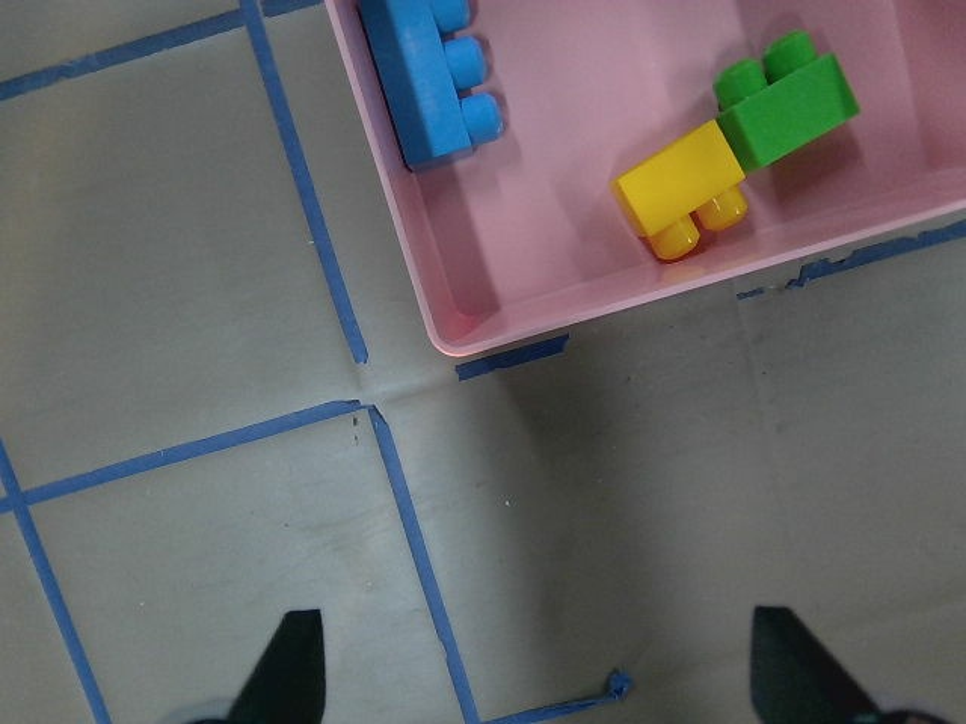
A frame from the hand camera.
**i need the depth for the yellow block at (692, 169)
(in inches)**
About 15.5in.

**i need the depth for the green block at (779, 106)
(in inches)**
About 15.3in.

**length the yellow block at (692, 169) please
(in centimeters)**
Estimated 6.7cm.

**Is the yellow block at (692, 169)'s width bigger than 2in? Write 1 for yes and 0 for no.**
0

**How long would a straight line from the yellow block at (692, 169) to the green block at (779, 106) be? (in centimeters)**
It's about 5.8cm.

